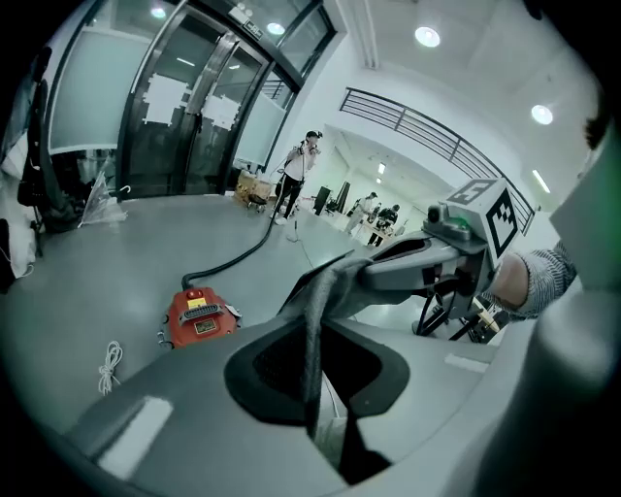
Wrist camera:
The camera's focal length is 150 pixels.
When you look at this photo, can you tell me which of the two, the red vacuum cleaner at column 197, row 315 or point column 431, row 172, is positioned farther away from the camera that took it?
That's point column 431, row 172.
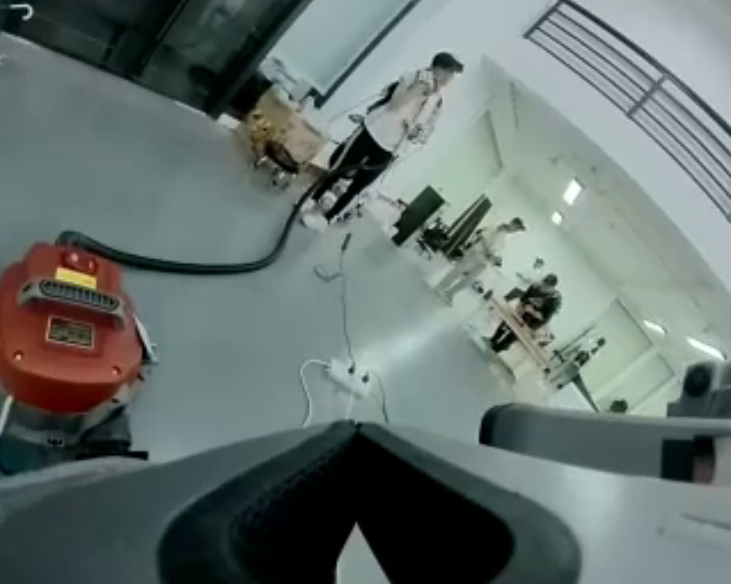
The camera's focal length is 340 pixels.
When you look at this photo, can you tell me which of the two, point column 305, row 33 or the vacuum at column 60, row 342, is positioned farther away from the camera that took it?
That's point column 305, row 33.
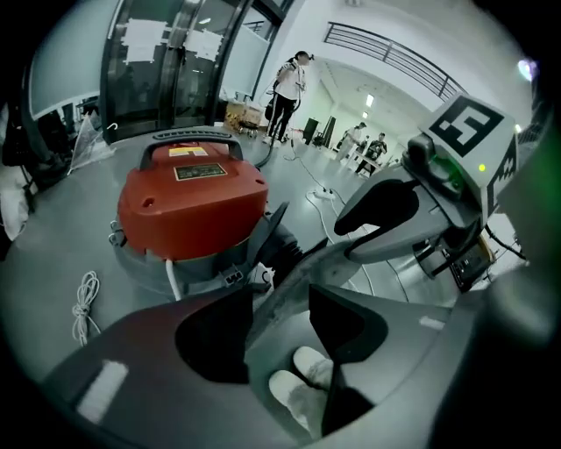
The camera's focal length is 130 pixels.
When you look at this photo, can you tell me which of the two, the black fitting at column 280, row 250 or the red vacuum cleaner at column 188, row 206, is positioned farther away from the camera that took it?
That's the black fitting.
